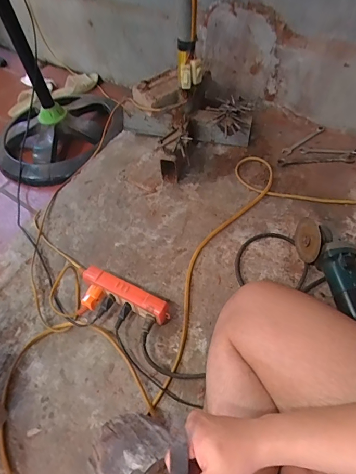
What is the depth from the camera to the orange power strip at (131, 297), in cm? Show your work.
Opposite edges: (82, 272), (169, 317)
Real span across the line of sight ~ 20.5 cm
Span in pixels = sqrt((169 - 82)**2 + (317 - 272)**2) = 98 px
Focal length ~ 340 px
Distance from the camera = focal length * real span / span in pixels = 340 * 20.5 / 98 = 71.1 cm
